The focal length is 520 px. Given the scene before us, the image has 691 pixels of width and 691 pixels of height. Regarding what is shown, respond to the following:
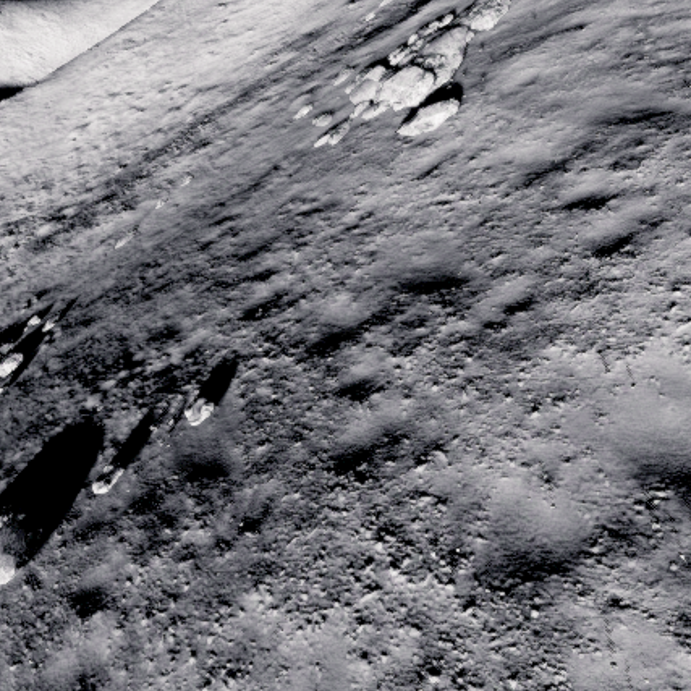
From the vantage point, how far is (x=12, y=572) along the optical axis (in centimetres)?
761

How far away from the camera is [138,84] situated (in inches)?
1250

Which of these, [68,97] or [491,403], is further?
[68,97]

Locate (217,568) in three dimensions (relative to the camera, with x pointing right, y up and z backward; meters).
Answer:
(-1.42, -2.45, -6.20)

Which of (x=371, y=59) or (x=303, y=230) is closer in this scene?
(x=303, y=230)

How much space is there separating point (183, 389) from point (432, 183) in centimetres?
571

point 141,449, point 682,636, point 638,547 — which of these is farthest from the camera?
point 141,449

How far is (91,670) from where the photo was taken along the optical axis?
613 centimetres

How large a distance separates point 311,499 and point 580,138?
22.1 feet

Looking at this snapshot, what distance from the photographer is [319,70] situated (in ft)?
59.5

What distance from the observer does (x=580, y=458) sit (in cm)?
502

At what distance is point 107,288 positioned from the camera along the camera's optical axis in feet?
47.6

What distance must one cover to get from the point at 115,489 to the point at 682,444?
7379 mm

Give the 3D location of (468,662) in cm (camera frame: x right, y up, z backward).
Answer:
(100, -251, -448)

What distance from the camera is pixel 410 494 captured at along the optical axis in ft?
18.4

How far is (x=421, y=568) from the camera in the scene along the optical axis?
510 cm

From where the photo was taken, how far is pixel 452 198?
865cm

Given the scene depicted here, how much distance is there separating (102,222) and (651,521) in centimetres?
2068

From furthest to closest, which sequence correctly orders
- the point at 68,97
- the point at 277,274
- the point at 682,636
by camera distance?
the point at 68,97 > the point at 277,274 > the point at 682,636

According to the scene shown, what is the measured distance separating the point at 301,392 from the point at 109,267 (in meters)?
11.0

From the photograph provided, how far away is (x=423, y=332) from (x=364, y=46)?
14383 mm

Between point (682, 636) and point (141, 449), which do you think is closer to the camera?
point (682, 636)

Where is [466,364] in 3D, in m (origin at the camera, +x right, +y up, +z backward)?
(1.49, -0.20, -6.33)
